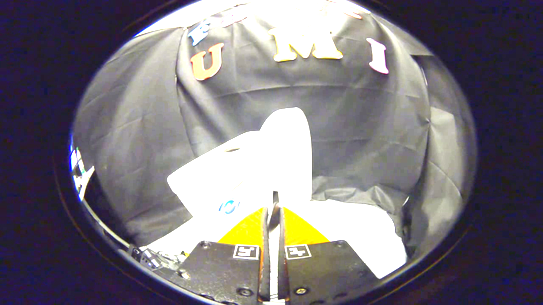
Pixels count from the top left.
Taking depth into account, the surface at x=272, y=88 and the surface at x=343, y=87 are 44.5 centimeters apart.
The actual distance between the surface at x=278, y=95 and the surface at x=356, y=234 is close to 97.8 centimeters.
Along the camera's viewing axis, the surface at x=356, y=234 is 41.7 centimeters out.
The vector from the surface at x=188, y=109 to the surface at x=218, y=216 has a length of 113.0 centimeters.
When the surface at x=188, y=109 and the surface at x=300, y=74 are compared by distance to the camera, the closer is the surface at x=300, y=74.
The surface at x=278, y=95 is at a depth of 78.9 centimeters.
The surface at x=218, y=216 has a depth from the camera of 20.0 centimeters.
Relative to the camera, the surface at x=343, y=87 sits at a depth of 64.1 centimeters.
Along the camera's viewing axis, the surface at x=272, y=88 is 77.4 centimeters out.
